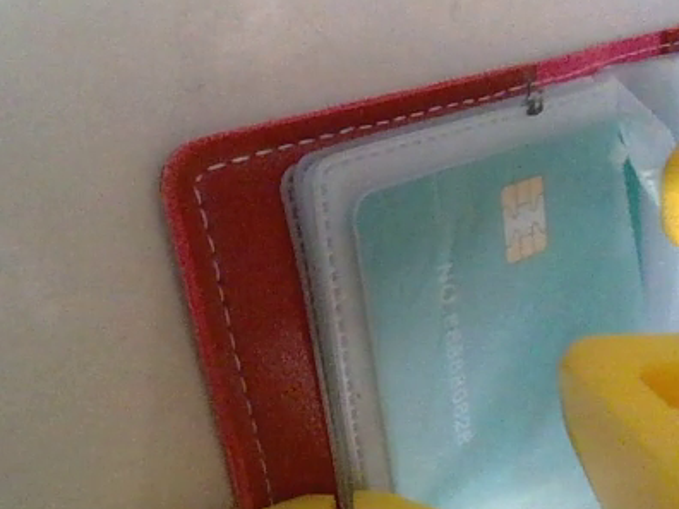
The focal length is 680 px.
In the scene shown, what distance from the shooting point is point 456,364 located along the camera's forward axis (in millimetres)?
92

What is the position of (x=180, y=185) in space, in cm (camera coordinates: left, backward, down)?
(1.7, -7.3, -0.7)

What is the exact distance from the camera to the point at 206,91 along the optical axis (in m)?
0.075

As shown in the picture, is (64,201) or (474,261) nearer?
(64,201)

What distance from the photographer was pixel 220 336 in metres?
0.078

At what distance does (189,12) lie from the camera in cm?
7.3

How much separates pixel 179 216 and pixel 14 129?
0.018 metres

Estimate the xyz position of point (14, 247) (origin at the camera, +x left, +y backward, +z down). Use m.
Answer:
(0.032, -0.065, -0.001)

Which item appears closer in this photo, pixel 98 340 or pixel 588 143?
pixel 98 340

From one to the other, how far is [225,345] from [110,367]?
13mm

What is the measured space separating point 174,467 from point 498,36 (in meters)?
0.077

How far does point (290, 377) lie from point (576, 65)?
0.236 ft

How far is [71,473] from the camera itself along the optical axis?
0.232 ft

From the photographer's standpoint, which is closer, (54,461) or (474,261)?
(54,461)

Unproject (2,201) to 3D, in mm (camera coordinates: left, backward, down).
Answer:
(32, -63, -5)

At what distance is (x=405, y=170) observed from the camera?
8.3cm

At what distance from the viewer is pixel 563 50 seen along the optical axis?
11.4 cm

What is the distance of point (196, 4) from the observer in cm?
7.3

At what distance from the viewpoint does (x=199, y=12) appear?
0.242ft

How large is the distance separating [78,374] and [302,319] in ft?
0.088
